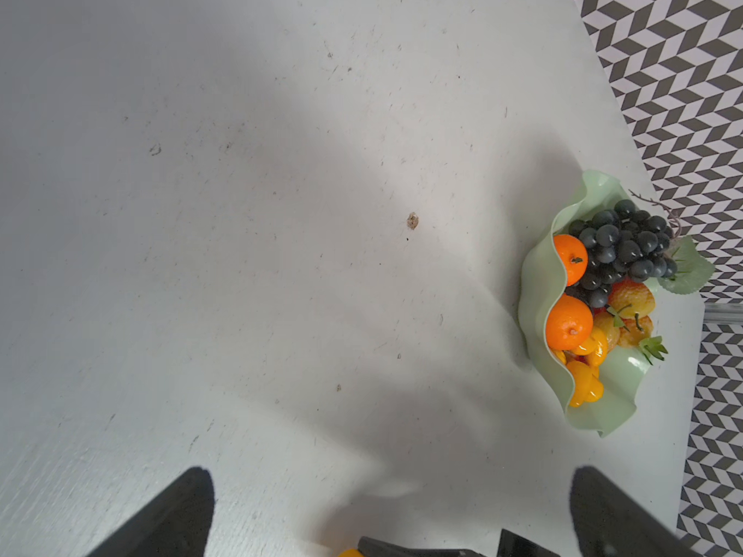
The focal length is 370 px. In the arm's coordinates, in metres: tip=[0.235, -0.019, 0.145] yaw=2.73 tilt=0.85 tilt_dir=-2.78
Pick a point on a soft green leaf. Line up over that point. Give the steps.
Soft green leaf: at (687, 270)
Spot straight below the gripper: (220, 386)
Gap right in the picture ~ 0.400 m
Gap up in the picture ~ 0.069 m
Picture right, in the arm's axes = (cos(yaw), sin(yaw)) = (cos(2.73), sin(2.73)) = (-0.916, 0.400)
Picture up, in the arm's axes = (-sin(yaw), cos(yaw)) = (-0.400, -0.916)
Move = gap right * picture right + gap up * picture up = 0.400 * (-0.916, 0.400) + 0.069 * (-0.400, -0.916) = (-0.394, 0.097) m
Goal = tip + move = (0.235, -0.019) + (-0.394, 0.097) = (-0.159, 0.078) m
Length of the move = sqrt((-0.394)**2 + 0.097**2) = 0.406 m
Lined up already (within 0.02 m)? 0.406 >= 0.02, so no
